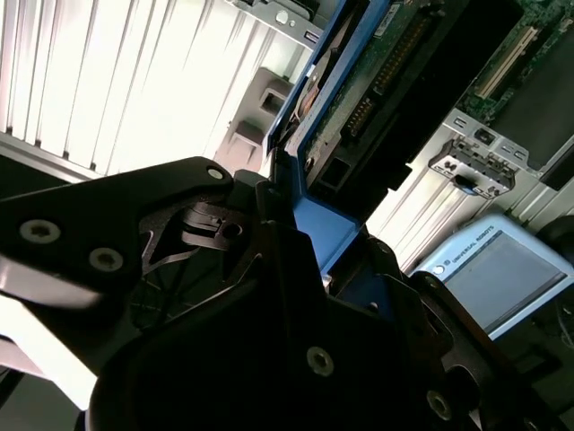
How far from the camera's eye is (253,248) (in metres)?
0.101

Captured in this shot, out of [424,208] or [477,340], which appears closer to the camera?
[477,340]

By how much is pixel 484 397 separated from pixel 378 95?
3.75 inches

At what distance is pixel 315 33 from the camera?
27.3 cm

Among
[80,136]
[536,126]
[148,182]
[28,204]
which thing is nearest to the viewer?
[28,204]

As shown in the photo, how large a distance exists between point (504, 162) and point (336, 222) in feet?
1.096

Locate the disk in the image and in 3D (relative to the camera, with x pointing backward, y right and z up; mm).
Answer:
(395, 71), at (-114, 35, 46)

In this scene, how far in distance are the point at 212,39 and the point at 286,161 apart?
348 mm

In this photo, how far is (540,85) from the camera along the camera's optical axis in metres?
0.404

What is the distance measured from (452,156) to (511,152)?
0.181 feet

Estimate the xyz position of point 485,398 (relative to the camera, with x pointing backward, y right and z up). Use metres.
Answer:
(-0.096, 0.054, -0.050)

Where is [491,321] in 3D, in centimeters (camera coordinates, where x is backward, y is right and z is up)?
(-62.9, 36.9, -19.2)

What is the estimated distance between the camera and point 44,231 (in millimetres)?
67

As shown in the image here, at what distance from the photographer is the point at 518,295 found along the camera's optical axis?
602 mm

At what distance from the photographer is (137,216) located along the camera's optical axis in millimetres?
81

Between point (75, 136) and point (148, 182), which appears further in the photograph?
point (75, 136)

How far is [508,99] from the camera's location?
1.458 ft

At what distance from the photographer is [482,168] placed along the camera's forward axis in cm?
37.1
